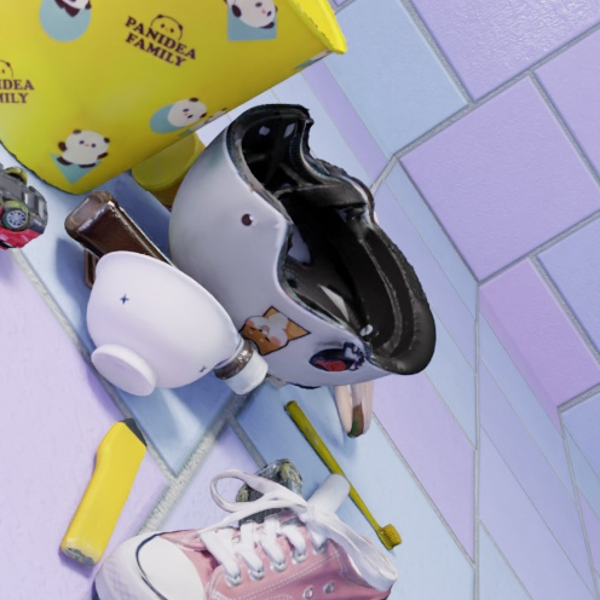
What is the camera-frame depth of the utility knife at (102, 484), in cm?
69.8
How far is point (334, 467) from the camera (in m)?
1.103
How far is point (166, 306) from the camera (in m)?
0.838
